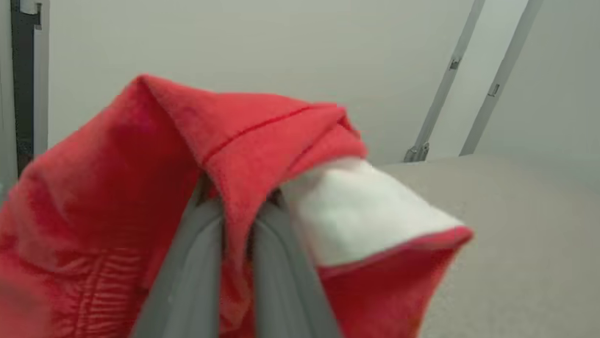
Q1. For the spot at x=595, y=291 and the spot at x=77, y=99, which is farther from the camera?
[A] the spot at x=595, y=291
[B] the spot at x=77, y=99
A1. B

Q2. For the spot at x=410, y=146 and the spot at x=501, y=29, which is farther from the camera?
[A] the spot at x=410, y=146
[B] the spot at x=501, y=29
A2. A

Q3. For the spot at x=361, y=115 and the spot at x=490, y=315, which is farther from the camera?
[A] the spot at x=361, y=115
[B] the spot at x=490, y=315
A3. A

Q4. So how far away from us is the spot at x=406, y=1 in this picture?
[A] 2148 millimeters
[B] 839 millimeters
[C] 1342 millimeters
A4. B

